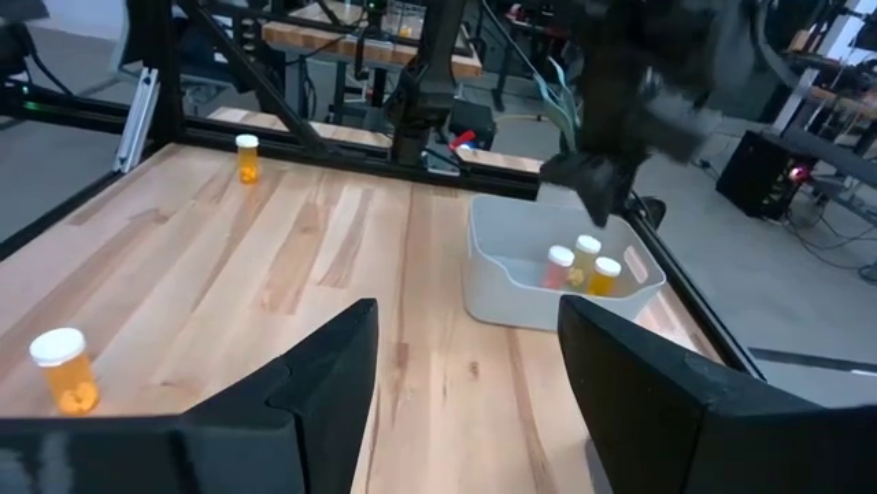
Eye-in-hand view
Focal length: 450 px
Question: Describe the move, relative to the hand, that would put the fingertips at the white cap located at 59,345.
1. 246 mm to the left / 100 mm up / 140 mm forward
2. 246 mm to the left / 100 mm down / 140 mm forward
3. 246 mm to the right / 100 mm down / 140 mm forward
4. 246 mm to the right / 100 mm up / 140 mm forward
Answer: 2.

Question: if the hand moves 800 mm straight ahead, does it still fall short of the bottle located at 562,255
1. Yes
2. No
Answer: 2.

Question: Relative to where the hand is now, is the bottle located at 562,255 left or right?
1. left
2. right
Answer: 2.

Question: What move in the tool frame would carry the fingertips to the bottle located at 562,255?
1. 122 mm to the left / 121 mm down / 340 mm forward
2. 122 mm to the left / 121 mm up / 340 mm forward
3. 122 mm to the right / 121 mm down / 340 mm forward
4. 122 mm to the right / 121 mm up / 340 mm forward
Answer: 3.

